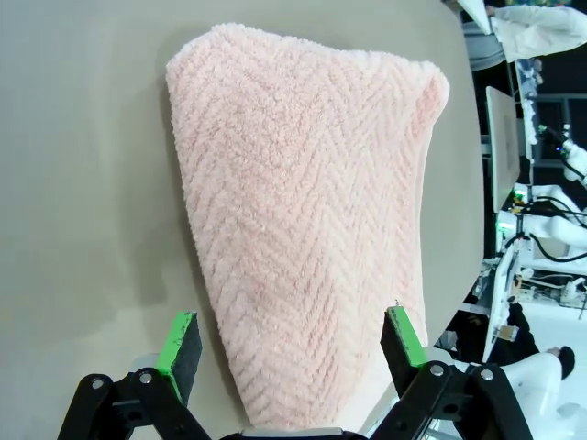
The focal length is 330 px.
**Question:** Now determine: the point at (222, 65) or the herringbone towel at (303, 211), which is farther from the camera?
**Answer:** the herringbone towel at (303, 211)

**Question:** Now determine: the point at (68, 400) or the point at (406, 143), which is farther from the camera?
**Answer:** the point at (406, 143)

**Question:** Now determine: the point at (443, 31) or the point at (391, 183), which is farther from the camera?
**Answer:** the point at (443, 31)

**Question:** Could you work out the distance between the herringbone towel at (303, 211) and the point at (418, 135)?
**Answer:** approximately 11.5 cm

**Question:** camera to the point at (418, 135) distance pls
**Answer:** approximately 22.0 cm

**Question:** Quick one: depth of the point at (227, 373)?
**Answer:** approximately 20.4 cm

